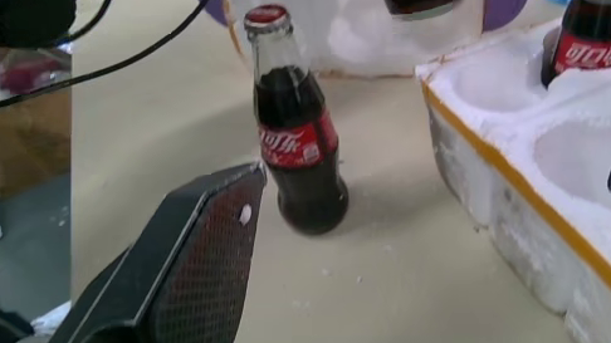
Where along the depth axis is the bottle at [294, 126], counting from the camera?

roughly 12.5 inches

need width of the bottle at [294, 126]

roughly 1.8 inches

